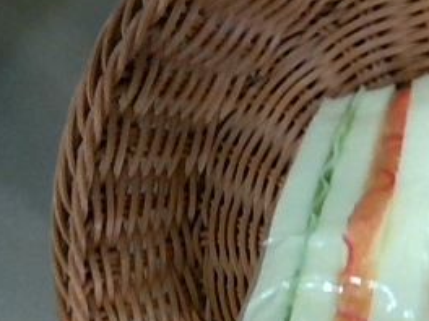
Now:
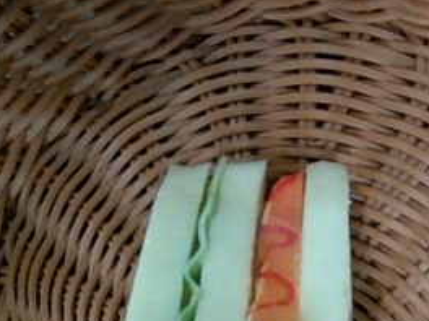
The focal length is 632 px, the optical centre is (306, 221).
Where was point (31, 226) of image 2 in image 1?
[220, 192]
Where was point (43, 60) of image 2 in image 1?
[213, 52]
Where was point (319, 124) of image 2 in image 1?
out of view
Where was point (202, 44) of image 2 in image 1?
[335, 9]
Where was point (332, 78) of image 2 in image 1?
out of view
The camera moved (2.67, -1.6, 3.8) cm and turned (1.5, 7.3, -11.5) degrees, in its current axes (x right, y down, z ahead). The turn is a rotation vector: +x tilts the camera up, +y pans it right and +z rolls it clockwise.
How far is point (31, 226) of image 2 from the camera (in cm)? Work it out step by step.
Same point in image 1: (220, 192)
Lens distortion: small
With the camera's turn undone = (220, 192) rotated by (-1.5, -7.3, 11.5) degrees = (143, 183)
Disparity in x = 143 - 31 = 112 px
Pixels from centre = 143 - 306 = -163 px
Depth = (focal length * move right - pixels from centre * move ahead) / disparity = (632 * 2.67 - (-163) * 3.8) / 112 = (1687.44 - (-619.4)) / 112 = 2306.84 / 112 = 20.6 cm
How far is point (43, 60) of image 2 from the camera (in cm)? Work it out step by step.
Same point in image 1: (213, 52)
Lens distortion: small
With the camera's turn undone = (213, 52) rotated by (-1.5, -7.3, 11.5) degrees = (165, 42)
Disparity in x = 165 - 43 = 122 px
Pixels from centre = 165 - 306 = -141 px
Depth = (focal length * move right - pixels from centre * move ahead) / disparity = (632 * 2.67 - (-141) * 3.8) / 122 = (1687.44 - (-535.8)) / 122 = 2223.24 / 122 = 18.2 cm
